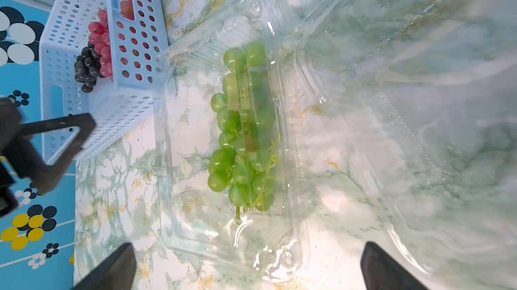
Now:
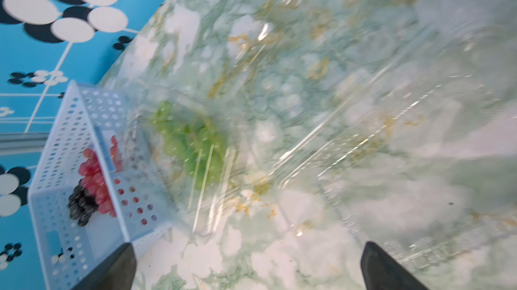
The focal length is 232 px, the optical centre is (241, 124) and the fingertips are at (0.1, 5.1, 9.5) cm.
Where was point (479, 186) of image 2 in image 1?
out of view
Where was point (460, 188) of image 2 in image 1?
out of view
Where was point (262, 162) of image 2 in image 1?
[284, 32]
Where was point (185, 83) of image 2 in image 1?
out of view
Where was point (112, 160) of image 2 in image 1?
[121, 13]
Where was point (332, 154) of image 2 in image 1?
[378, 23]
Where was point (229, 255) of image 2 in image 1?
[218, 136]
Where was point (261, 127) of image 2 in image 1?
out of view
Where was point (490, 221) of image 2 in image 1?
out of view
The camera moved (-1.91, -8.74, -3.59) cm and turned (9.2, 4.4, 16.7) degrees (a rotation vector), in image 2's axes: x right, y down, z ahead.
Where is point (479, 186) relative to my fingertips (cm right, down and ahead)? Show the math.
Match in image 1: out of view, so can't triangulate
Depth by eye ≈ 15.9 cm
Right of the camera = (x - centre x) × depth / focal length = (479 - 241) × 15.9 / 232 = 16.3 cm
Down from the camera = (y - centre y) × depth / focal length = (186 - 124) × 15.9 / 232 = 4.2 cm
Offset = (right, down, depth) - fingertips = (16.3, 4.2, 15.9) - (0.1, 5.1, 9.5) = (16.2, -0.9, 6.4) cm
Between the fingers? no
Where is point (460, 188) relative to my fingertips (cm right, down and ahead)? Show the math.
Match in image 1: out of view, so can't triangulate
Depth by eye ≈ 16.4 cm
Right of the camera ≈ 15.5 cm
Down from the camera ≈ 4.3 cm
Offset = (right, down, depth) - fingertips = (15.5, 4.3, 16.4) - (0.1, 5.1, 9.5) = (15.4, -0.8, 6.9) cm
Between the fingers? no
